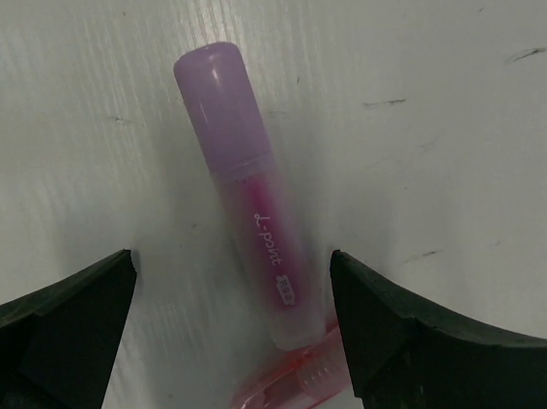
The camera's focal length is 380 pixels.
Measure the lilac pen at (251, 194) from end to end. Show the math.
True size ≈ 11.6 cm
Edges: (202, 47), (302, 346)
Size in the image = √((302 - 202)² + (346 - 47)²) = 315 px
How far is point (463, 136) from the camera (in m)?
0.145
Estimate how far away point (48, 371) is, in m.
0.086
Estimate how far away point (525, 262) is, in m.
0.157
